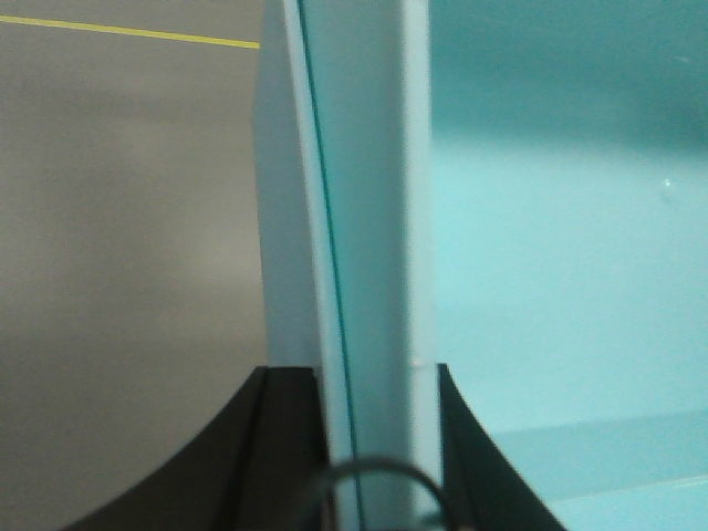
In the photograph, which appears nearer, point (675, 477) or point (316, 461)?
point (316, 461)

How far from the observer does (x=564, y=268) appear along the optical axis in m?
0.22

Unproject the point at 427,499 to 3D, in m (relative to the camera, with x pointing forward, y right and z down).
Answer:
(0.071, 0.011, 0.033)

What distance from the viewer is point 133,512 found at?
65mm

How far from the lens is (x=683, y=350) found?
23.3 centimetres

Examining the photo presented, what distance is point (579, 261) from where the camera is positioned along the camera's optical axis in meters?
0.22

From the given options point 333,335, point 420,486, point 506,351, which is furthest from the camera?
point 506,351

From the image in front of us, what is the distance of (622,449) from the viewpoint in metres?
0.21

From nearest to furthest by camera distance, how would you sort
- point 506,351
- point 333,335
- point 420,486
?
1. point 420,486
2. point 333,335
3. point 506,351

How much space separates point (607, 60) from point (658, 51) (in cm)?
2.6

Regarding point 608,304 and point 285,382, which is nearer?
point 285,382

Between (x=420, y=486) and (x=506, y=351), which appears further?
(x=506, y=351)

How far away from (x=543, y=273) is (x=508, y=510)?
16.0 centimetres

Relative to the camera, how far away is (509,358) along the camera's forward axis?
206 millimetres

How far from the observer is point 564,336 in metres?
0.21

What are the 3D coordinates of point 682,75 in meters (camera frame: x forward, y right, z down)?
(0.253, 0.157, -0.076)

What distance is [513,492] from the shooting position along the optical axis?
0.226ft

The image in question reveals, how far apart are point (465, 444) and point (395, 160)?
0.04 m

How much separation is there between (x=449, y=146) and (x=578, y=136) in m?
0.06

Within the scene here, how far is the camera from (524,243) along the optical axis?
0.21 m

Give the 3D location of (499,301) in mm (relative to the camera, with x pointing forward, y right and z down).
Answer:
(206, 60, 23)

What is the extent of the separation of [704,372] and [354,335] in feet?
0.65

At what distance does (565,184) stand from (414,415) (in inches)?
6.93
